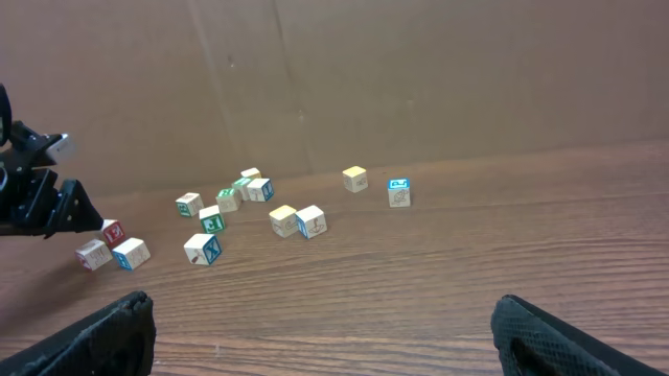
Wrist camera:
If the whitish cube at column 282, row 215 tows the small letter cube at column 398, row 184 behind it, which way is the pair heading in the image, left or right?
A. left
B. right
A. left
For someone standing across from the camera and looking straight back at it, is the small letter cube at column 398, row 184 to the right or left of the whitish cube at column 282, row 215?
A. right
B. left
B. left
